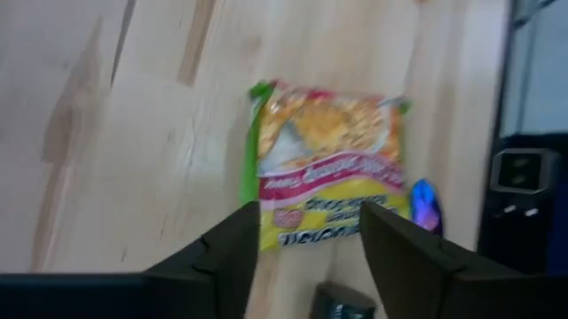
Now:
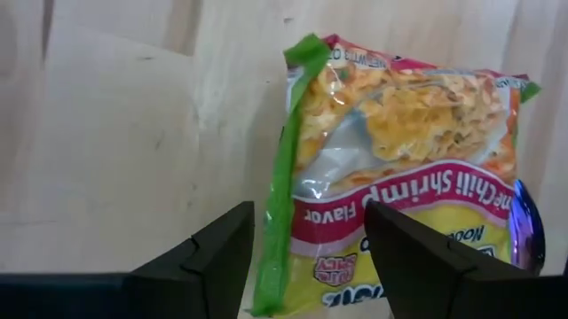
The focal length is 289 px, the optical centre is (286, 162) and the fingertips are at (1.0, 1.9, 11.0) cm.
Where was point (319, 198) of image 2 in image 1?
[273, 174]
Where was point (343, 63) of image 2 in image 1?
[280, 95]
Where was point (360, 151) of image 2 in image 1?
[296, 146]
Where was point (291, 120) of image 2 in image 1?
[254, 128]
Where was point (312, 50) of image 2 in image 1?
[263, 88]
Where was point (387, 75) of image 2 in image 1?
[307, 101]
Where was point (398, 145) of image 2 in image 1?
[319, 142]
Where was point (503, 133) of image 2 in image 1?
[386, 134]
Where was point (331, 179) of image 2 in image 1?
[280, 162]
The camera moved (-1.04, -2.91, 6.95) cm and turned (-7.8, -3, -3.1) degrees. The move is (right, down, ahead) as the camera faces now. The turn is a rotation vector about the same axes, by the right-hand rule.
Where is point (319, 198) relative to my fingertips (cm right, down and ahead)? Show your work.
Same point in image 1: (273, 174)
Lens distortion: small
With the camera's turn undone = (273, 174) rotated by (7.8, 3, 3.1) degrees = (289, 134)
Shift in y = 134 - 198 = -64 px
Pixels from centre = 134 - 162 = -28 px
Depth = (focal length * move down - pixels from centre * move ahead) / shift = (289 * (-2.91) - (-28) * 6.95) / (-64) = (-840.99 - (-194.6)) / (-64) = -646.39 / (-64) = 10.1 cm
Right of the camera = (x - centre x) * depth / focal length = (319 - 286) * 10.1 / 289 = 1.2 cm
Down from the camera = (y - centre y) * depth / focal length = (198 - 162) * 10.1 / 289 = 1.3 cm
Offset = (right, down, depth) - fingertips = (1.2, 1.3, 10.1) - (1.0, 1.9, 11.0) = (0.2, -0.6, -0.9) cm
Is that point where the fingertips would close? yes
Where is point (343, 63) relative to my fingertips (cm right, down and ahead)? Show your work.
Same point in image 1: (280, 95)
Lens distortion: small
With the camera's turn undone = (280, 95) rotated by (7.8, 3, 3.1) degrees = (300, 52)
Shift in x = 300 - 343 = -43 px
Pixels from centre = 300 - 286 = 14 px
Depth = (focal length * move right - pixels from centre * move ahead) / shift = (289 * (-1.04) - 14 * 6.95) / (-43) = (-300.56 - 97.3) / (-43) = -397.86 / (-43) = 9.3 cm
Right of the camera = (x - centre x) * depth / focal length = (343 - 286) * 9.3 / 289 = 1.8 cm
Down from the camera = (y - centre y) * depth / focal length = (63 - 162) * 9.3 / 289 = -3.2 cm
Offset = (right, down, depth) - fingertips = (1.8, -3.2, 9.3) - (1.0, 1.9, 11.0) = (0.8, -5.1, -1.7) cm
Is that point where the fingertips would close? no
